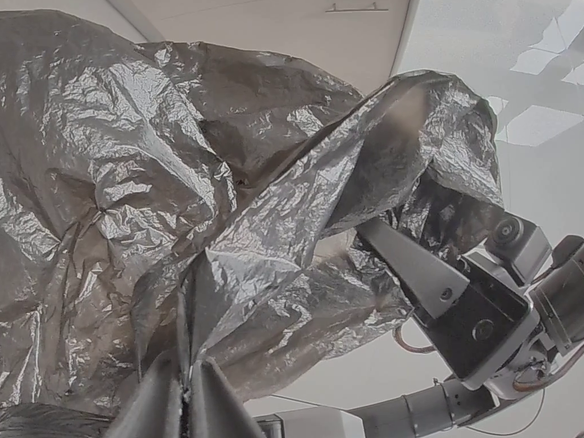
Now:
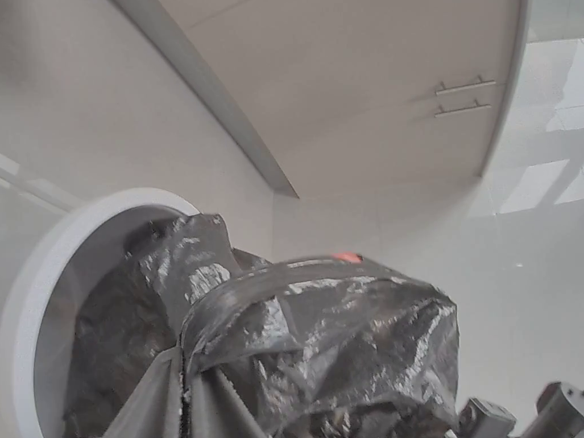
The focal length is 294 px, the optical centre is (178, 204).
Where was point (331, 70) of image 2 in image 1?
out of view
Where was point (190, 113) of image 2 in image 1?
[77, 1]
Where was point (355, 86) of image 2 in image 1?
out of view
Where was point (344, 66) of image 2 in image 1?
out of view
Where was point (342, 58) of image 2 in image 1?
out of view
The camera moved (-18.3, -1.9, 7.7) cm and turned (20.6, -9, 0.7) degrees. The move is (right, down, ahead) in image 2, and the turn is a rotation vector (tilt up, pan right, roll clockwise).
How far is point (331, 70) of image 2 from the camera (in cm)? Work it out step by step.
In image 1: out of view, so can't triangulate
Depth by eye ≈ 55.8 cm
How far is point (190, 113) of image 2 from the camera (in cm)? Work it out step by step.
In image 1: (77, 1)
Lens distortion: too large to triangulate
Depth by eye ≈ 74.5 cm
